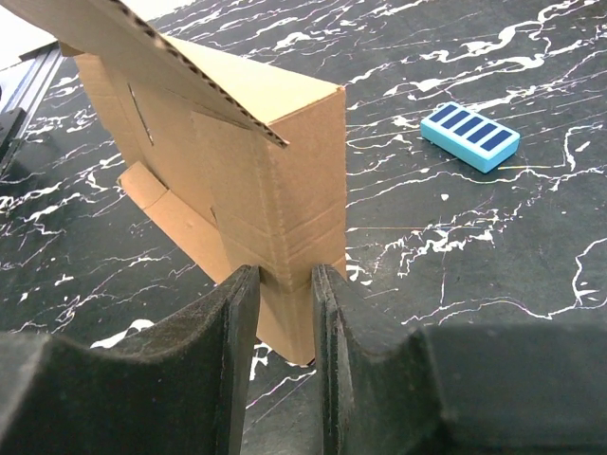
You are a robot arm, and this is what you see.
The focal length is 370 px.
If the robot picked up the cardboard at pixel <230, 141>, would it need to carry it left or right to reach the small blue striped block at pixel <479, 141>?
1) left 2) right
2
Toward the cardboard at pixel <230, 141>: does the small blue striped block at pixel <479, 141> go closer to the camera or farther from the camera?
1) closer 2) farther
1
